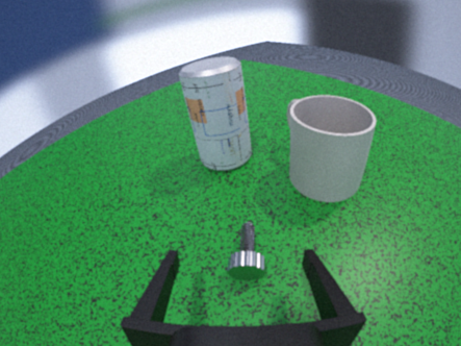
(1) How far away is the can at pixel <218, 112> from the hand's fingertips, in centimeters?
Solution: 14cm.
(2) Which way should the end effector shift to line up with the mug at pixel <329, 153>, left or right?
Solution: Right.
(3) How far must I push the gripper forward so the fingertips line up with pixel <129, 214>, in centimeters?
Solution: 10cm.
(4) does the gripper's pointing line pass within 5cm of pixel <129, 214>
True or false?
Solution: False.
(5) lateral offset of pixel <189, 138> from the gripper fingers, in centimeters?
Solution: 7cm left.
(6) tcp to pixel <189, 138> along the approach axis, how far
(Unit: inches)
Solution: 9in.
